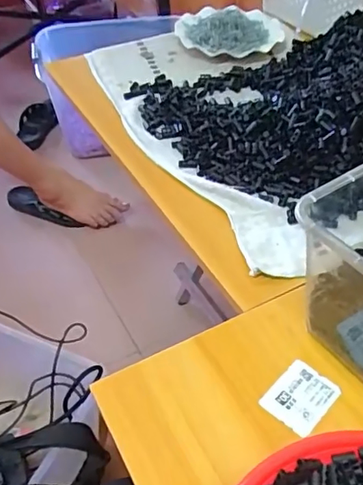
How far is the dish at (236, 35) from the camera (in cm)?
85.1
